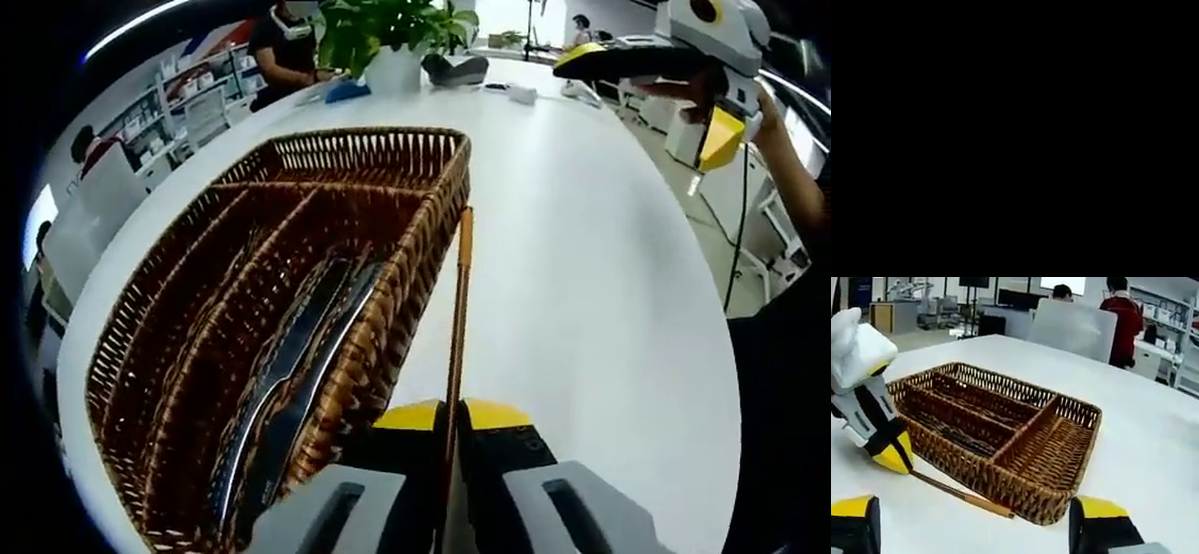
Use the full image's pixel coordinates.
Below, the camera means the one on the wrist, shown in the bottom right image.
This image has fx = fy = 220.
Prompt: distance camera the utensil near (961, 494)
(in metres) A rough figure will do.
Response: 0.25 m

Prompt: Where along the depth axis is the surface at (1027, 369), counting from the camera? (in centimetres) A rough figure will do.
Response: 71 cm

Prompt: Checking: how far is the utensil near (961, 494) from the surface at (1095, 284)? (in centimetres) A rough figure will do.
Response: 541 cm

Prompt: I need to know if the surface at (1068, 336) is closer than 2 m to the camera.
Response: Yep

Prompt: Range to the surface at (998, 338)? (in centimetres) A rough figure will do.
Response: 113 cm

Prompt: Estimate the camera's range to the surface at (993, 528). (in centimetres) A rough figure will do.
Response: 21 cm

